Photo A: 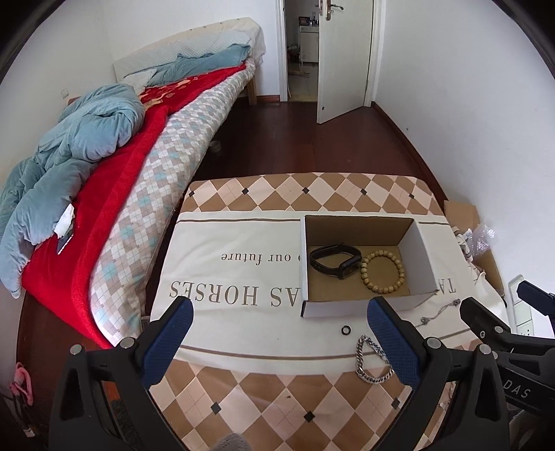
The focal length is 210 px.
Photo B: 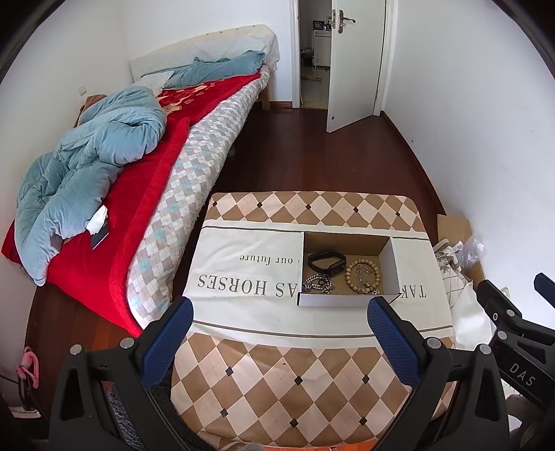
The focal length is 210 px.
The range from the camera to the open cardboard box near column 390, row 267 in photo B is 14.4 inches.
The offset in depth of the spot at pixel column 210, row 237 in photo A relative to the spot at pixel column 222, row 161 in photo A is -35.8 inches.
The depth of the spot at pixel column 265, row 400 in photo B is 11.1 inches.
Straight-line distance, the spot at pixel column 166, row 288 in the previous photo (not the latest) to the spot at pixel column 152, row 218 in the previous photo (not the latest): 7.3 inches.
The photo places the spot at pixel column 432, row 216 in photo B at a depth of 42.0 inches.
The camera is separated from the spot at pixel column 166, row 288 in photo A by 12.1 inches.
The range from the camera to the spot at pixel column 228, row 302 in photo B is 15.4 inches.
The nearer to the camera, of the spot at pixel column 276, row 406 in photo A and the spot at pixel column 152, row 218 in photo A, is the spot at pixel column 276, row 406 in photo A.
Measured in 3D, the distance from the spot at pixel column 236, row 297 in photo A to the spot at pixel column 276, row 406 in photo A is 6.5 inches.
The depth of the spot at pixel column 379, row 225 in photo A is 11.6 inches.
